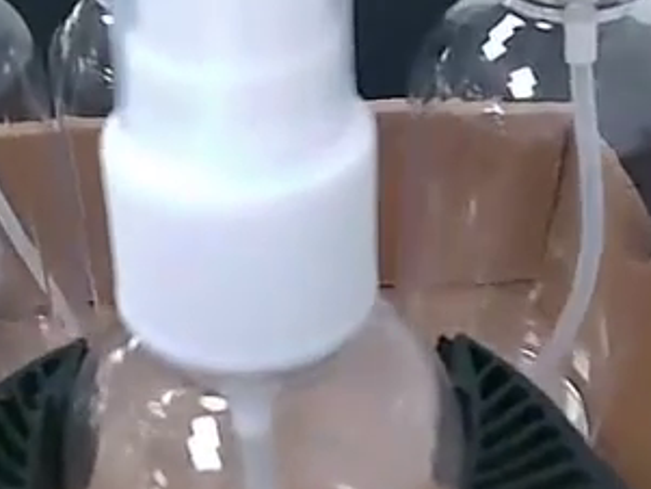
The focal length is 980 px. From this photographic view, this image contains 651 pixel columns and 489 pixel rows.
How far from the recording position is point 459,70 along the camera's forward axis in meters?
0.15

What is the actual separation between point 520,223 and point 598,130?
0.064 ft

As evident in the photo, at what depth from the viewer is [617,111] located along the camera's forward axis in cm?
14.1

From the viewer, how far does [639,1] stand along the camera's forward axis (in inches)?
5.48

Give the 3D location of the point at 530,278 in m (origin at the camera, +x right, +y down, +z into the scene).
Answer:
(0.032, 0.005, 0.160)

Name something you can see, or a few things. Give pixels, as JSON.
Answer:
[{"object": "spray tops", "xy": [238, 197]}]

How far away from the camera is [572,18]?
0.443ft

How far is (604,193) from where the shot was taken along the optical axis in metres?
0.15

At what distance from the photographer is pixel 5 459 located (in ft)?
0.34

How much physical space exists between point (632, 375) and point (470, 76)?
65 mm

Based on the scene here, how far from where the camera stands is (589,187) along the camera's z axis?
147 mm

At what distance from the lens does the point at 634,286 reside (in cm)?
16.5

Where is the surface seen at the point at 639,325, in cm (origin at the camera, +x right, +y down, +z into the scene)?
(5.2, 1.3, 17.1)
